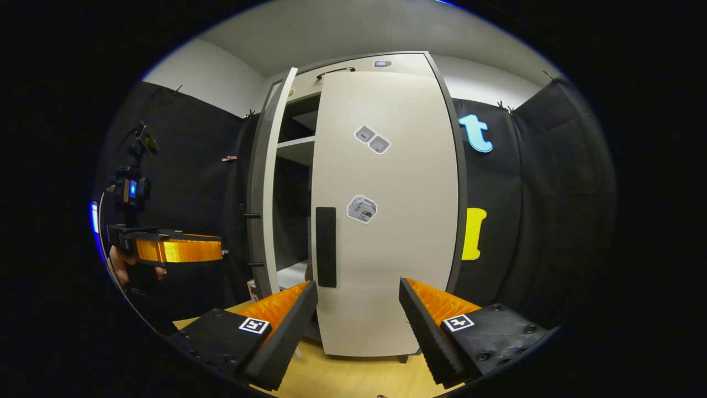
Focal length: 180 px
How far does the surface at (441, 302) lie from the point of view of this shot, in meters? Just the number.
0.089
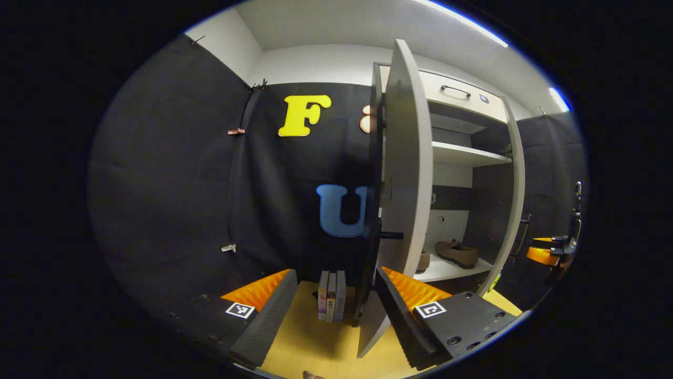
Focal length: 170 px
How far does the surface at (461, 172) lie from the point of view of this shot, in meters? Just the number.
0.618
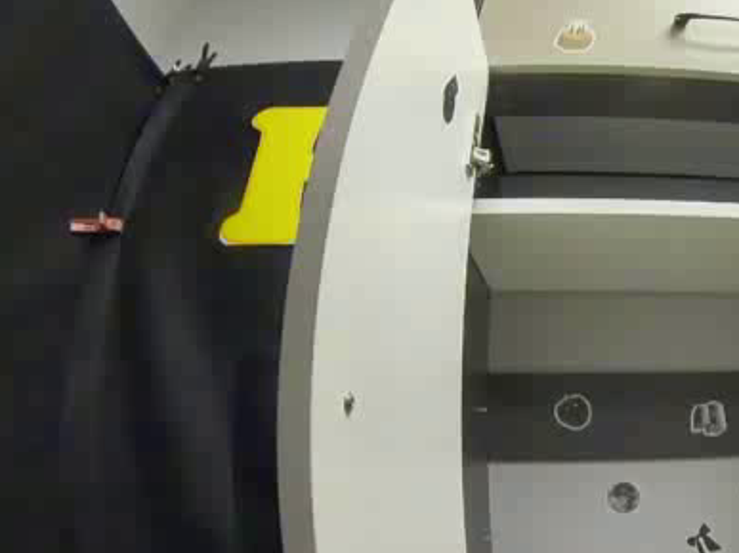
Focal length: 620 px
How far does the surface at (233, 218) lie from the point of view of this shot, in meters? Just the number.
1.158
